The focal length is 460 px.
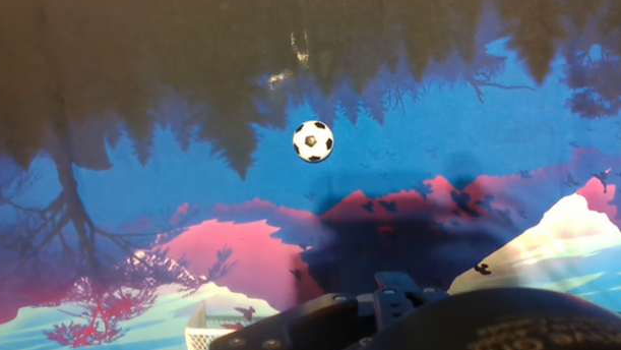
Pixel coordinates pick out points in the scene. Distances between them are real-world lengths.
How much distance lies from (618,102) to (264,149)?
32.5 centimetres

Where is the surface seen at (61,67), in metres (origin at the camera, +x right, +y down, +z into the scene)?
(-0.220, -0.095, 0.411)

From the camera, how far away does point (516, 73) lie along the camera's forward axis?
0.413 m

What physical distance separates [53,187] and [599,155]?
0.501 metres

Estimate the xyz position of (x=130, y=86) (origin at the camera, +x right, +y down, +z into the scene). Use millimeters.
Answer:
(-161, -78, 414)

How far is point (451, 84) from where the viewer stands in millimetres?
414

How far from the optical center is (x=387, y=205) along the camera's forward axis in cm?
42.6

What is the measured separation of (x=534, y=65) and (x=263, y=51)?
24.3cm

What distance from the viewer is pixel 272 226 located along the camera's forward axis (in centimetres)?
42.9

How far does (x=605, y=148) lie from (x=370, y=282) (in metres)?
0.249

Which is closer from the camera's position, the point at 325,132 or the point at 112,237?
the point at 325,132

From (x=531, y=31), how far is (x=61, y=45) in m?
0.415

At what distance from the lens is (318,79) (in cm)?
41.3

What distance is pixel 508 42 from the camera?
0.410 meters

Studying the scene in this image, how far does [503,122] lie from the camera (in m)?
0.418

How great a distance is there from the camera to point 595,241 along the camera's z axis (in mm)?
432

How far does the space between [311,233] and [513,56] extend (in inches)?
9.56

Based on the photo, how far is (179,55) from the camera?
0.410 m

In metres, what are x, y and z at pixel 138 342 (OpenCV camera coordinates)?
(-0.164, 0.160, 0.443)

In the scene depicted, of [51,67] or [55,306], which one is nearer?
[51,67]
